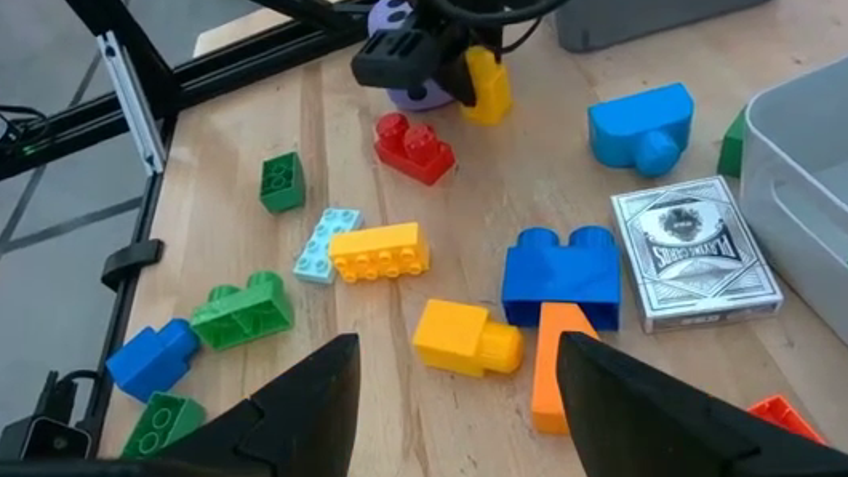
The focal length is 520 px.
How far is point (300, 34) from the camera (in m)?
0.598
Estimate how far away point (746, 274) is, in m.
0.273
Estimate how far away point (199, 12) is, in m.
2.906
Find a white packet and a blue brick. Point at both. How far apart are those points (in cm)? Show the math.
White packet: pixel (687, 248), depth ~ 29.1 cm
Blue brick: pixel (562, 272), depth ~ 29.3 cm
Gap in the image plane ~ 7.2 cm
Depth gap = 29.3 - 29.1 = 0.2 cm
Total distance = sqrt(gap in the image plane**2 + depth gap**2) = sqrt(7.2**2 + 0.2**2) = 7.2 cm
